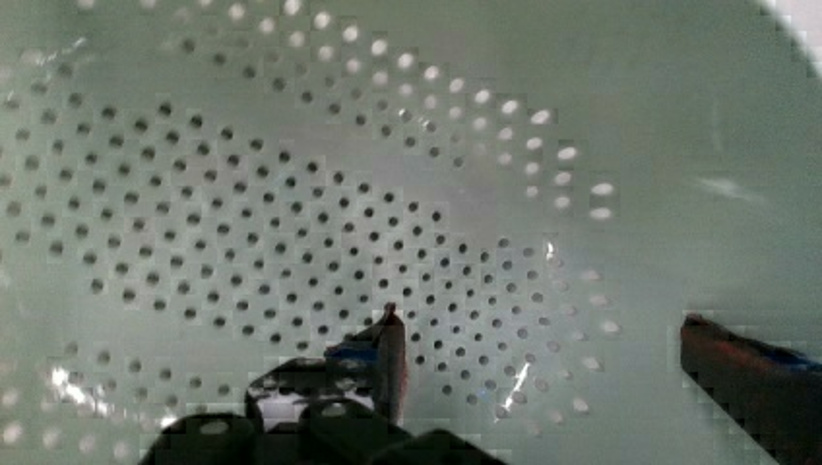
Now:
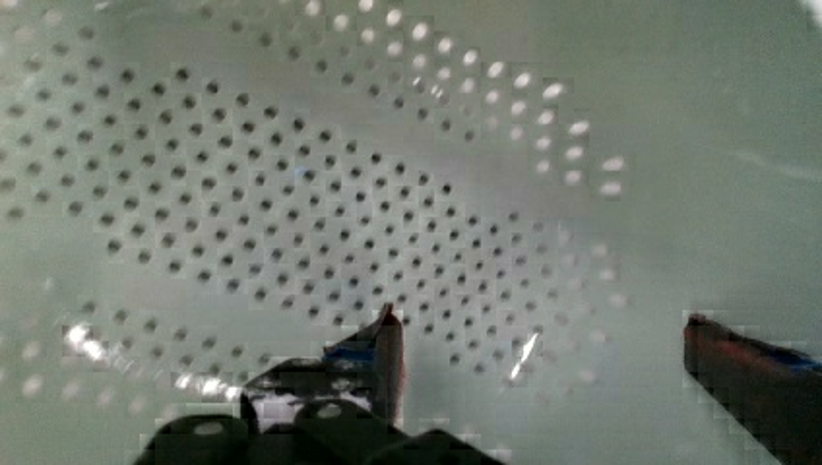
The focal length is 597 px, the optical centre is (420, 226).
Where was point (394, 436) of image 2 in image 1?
on the gripper
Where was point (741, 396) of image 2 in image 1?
on the gripper
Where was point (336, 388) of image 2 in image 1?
on the gripper
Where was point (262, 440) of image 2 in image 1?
on the gripper
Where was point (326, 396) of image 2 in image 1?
on the gripper
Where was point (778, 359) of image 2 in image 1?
on the gripper
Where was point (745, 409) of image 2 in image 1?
on the gripper
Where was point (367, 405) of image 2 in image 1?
on the gripper
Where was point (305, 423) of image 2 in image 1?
on the gripper
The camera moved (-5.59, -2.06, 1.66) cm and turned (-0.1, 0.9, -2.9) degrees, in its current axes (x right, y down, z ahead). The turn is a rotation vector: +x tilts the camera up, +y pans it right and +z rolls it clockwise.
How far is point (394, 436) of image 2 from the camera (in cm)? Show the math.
Same point in image 1: it moves with the camera, so can't triangulate
Depth: about 9.5 cm
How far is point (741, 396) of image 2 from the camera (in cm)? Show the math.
Same point in image 1: it moves with the camera, so can't triangulate
Depth: about 14.3 cm
